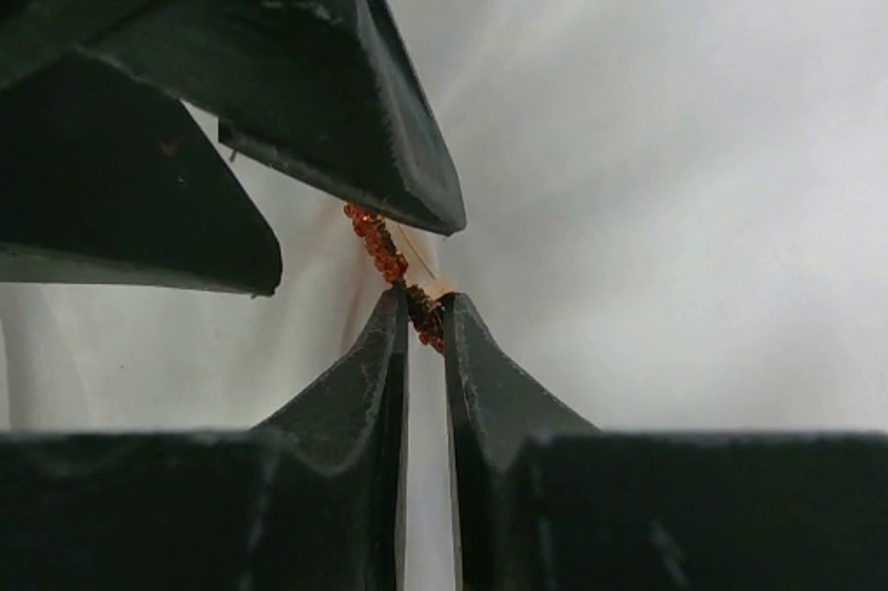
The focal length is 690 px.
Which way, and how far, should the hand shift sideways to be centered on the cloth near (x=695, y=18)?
For the fingers to line up with the cloth near (x=695, y=18), the hand should shift 78 millimetres to the right.
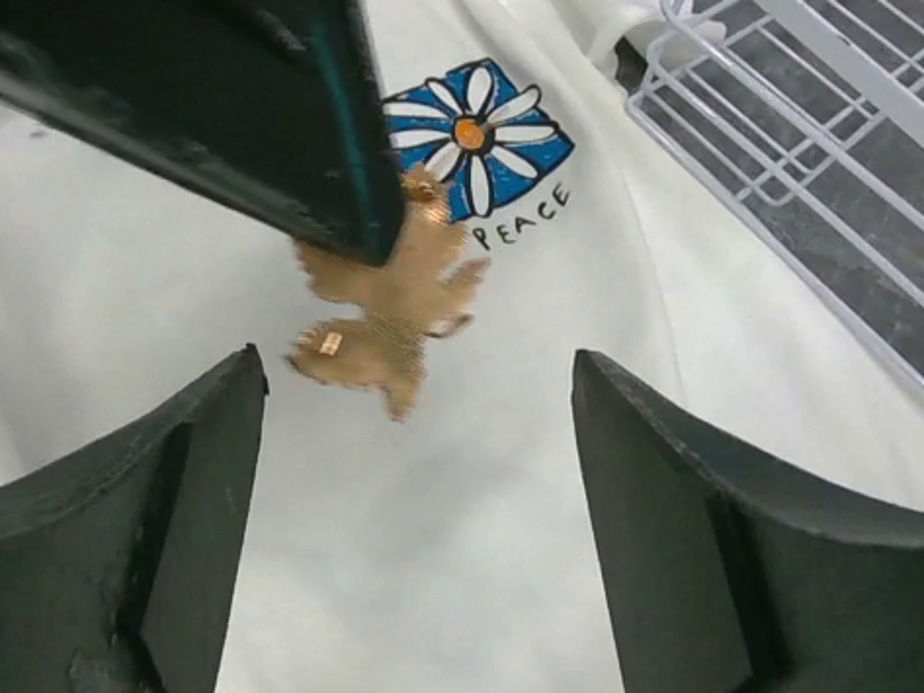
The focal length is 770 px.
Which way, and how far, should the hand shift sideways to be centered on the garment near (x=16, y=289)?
For the fingers to line up with the garment near (x=16, y=289), the hand should shift 132 millimetres to the left.
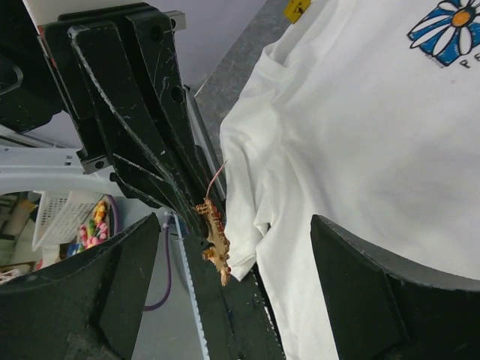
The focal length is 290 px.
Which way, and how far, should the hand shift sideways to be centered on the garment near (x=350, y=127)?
For the fingers to line up with the garment near (x=350, y=127), the hand should shift 131 millimetres to the right.
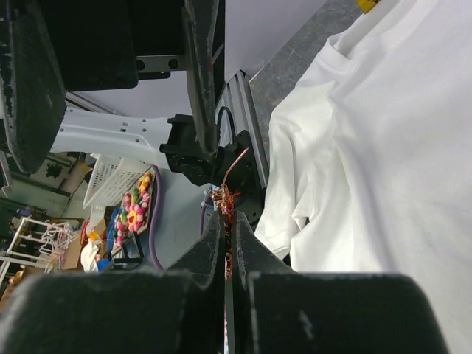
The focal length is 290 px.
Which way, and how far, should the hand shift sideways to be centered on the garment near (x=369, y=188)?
For the fingers to line up with the garment near (x=369, y=188), the hand should shift 146 millimetres to the right.
